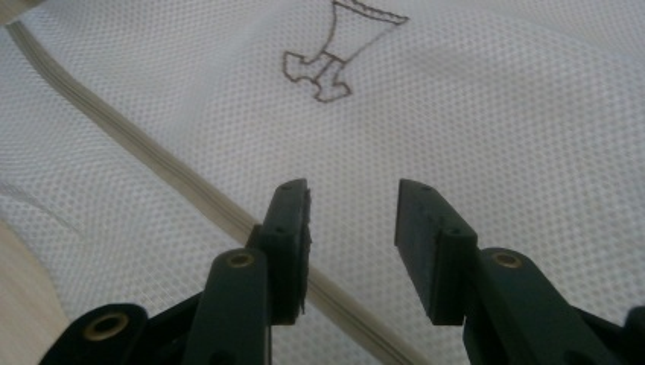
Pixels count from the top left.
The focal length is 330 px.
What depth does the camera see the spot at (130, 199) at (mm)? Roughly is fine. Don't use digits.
One hundred seventy millimetres
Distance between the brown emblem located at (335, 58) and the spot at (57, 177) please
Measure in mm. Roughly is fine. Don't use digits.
One hundred sixty-eight millimetres
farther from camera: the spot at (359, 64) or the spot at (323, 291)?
The spot at (359, 64)
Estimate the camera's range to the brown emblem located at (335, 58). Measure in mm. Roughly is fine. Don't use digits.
One hundred ninety-four millimetres
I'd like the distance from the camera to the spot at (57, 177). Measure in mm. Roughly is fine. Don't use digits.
One hundred seventy-eight millimetres
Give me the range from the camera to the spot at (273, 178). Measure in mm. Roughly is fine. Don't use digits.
One hundred seventy-four millimetres
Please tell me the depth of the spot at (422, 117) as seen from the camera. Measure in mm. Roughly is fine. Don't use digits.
One hundred eighty-one millimetres
